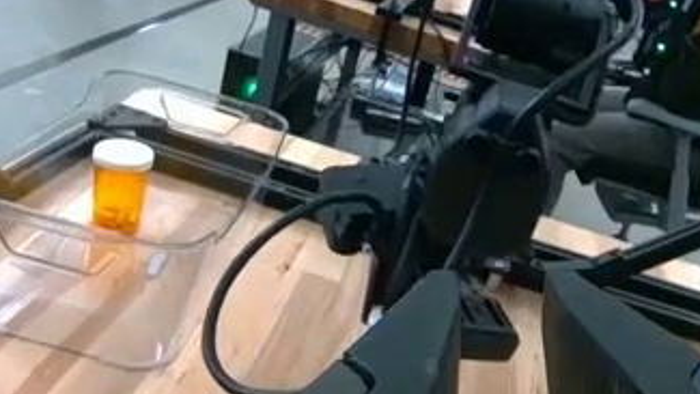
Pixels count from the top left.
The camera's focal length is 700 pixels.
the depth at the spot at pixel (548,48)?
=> Approximately 14.4 inches.
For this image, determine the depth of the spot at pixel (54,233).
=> Approximately 17.1 inches.
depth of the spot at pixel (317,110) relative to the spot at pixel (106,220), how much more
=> Approximately 77.8 inches.
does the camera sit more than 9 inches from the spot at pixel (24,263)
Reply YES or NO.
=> YES.
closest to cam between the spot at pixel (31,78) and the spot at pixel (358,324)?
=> The spot at pixel (358,324).
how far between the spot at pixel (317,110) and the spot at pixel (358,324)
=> Approximately 80.8 inches.
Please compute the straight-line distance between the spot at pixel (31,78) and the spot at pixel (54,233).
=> Approximately 108.2 inches.
